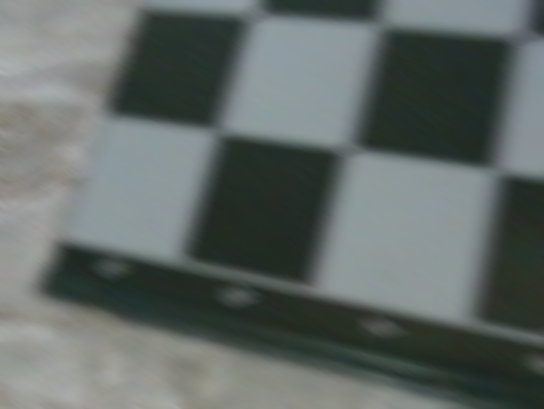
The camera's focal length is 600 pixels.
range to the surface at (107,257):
177 millimeters
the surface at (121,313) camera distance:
171 millimeters
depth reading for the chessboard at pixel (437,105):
162 millimeters
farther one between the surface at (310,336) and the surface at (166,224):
the surface at (166,224)
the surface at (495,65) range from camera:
160 millimeters
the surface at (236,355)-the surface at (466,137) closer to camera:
the surface at (466,137)
